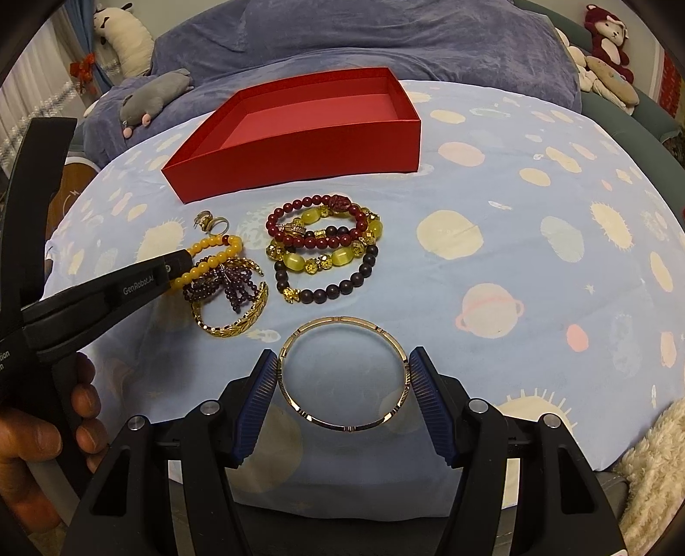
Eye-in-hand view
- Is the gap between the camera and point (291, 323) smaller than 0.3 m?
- Yes.
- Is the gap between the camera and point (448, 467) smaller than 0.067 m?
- No.
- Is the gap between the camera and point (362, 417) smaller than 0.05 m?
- No.
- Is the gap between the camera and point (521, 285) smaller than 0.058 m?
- No.
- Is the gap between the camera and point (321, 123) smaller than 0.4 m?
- Yes.
